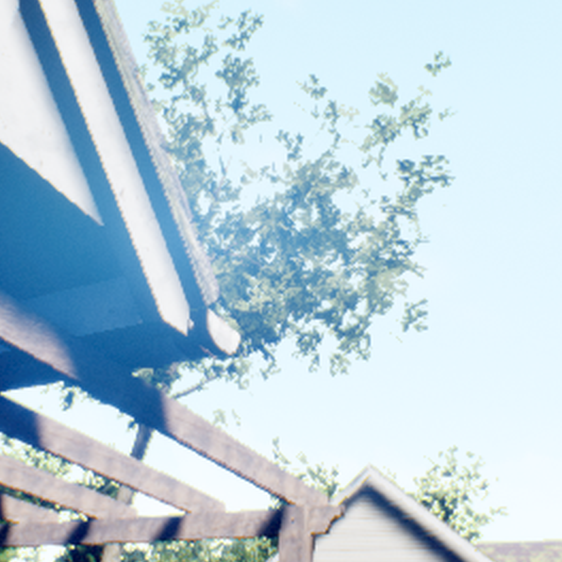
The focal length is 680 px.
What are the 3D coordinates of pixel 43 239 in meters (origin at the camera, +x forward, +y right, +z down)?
(2.73, -0.96, -0.17)

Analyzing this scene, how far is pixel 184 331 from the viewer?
2816 millimetres

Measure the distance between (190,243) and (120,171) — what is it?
42 centimetres

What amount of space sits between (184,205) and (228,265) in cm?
2503

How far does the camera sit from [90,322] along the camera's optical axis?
2897 mm

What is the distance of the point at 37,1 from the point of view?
239cm

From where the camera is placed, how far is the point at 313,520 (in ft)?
13.9

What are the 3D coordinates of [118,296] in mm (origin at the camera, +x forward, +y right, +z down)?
(2896, -699, 60)

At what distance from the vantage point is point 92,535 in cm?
495

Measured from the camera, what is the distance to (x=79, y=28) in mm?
2557

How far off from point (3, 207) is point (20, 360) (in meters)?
0.90

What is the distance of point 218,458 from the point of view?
11.8 feet

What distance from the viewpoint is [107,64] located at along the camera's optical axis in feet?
8.56

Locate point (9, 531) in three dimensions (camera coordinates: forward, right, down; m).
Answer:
(5.33, -2.11, 1.92)

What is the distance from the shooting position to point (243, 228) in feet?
72.5
